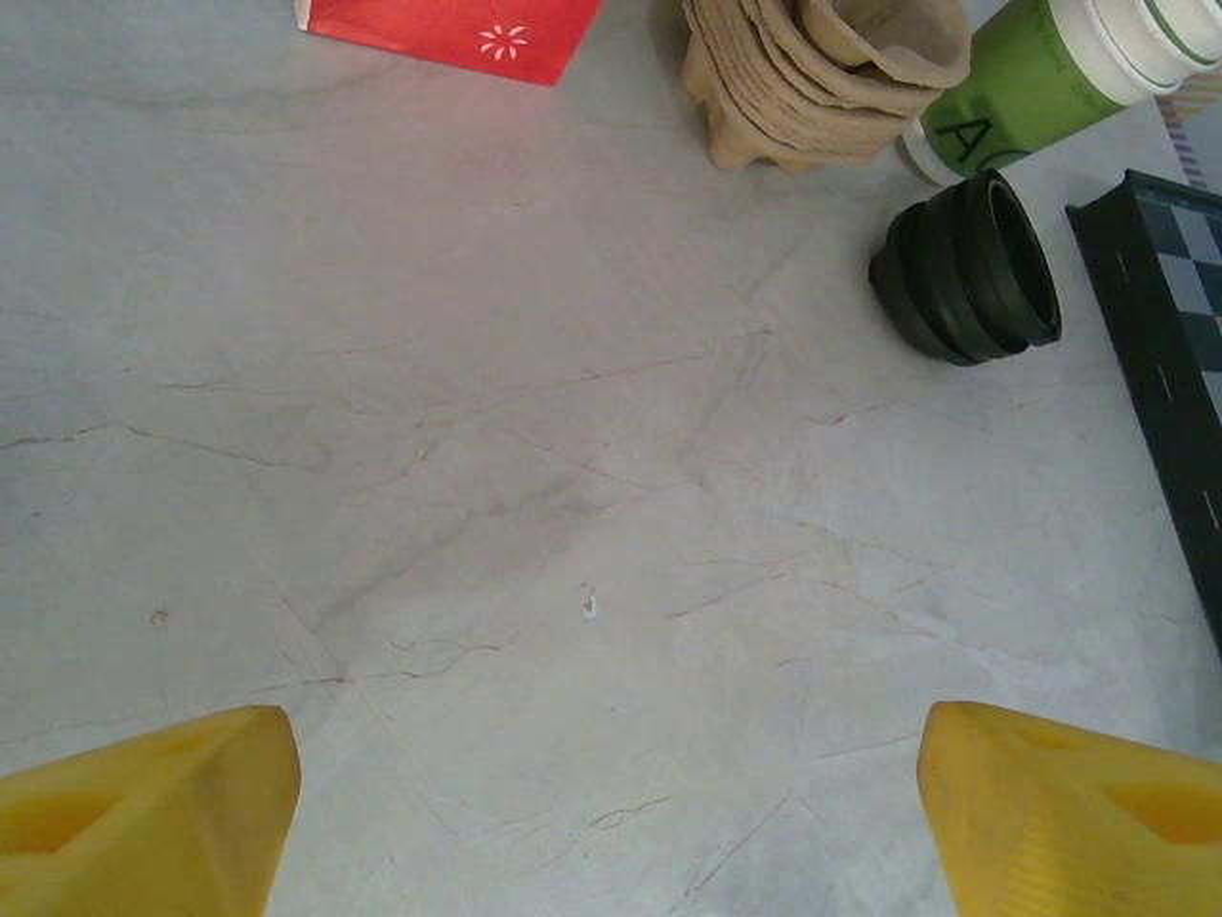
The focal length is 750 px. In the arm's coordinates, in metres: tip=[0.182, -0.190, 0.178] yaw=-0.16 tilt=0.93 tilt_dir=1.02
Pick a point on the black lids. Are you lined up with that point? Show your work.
Black lids: at (972, 268)
Where the gripper would land if lowered vertically: (362, 753)
Error right in the picture ≈ 0.234 m
Error up in the picture ≈ 0.205 m
Picture right, in the arm's axes = (cos(yaw), sin(yaw)) = (cos(-0.16), sin(-0.16)) = (0.987, -0.159)
Picture up, in the arm's axes = (-sin(yaw), cos(yaw)) = (0.159, 0.987)
Move = error right × picture right + error up × picture up = 0.234 × (0.987, -0.159) + 0.205 × (0.159, 0.987) = (0.264, 0.165) m
Target = tip + move = (0.182, -0.190) + (0.264, 0.165) = (0.446, -0.025) m
Length of the move = √(0.264² + 0.165²) = 0.311 m
Lined up (within 0.02 m)? 0.311 ≥ 0.02, so no
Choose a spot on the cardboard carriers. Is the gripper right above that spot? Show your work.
Cardboard carriers: at (802, 79)
Where the gripper would land if lowered vertically: (362, 753)
Error right in the picture ≈ 0.129 m
Error up in the picture ≈ 0.253 m
Picture right, in the arm's axes = (cos(yaw), sin(yaw)) = (cos(-0.16), sin(-0.16)) = (0.987, -0.159)
Picture up, in the arm's axes = (-sin(yaw), cos(yaw)) = (0.159, 0.987)
Move = error right × picture right + error up × picture up = 0.129 × (0.987, -0.159) + 0.253 × (0.159, 0.987) = (0.168, 0.229) m
Target = tip + move = (0.182, -0.190) + (0.168, 0.229) = (0.350, 0.039) m
Length of the move = √(0.168² + 0.229²) = 0.284 m
Lined up (within 0.02 m)? 0.284 ≥ 0.02, so no
